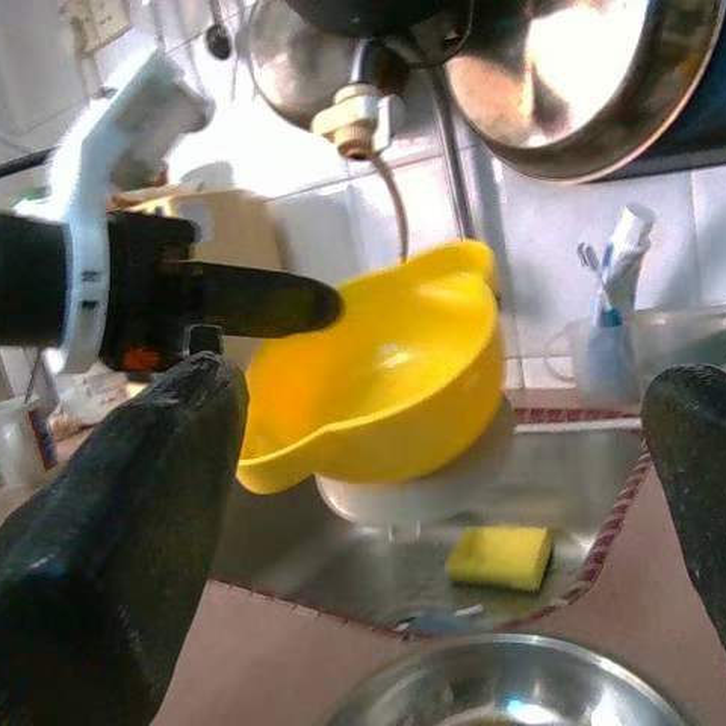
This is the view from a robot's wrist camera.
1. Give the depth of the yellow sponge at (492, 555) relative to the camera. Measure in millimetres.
Around 589 mm.
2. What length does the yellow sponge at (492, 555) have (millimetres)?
around 92 mm
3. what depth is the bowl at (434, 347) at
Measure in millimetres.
The camera is 271 mm from the bowl at (434, 347).
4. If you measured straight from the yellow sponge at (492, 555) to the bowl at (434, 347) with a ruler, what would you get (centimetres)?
Approximately 38.3 cm.
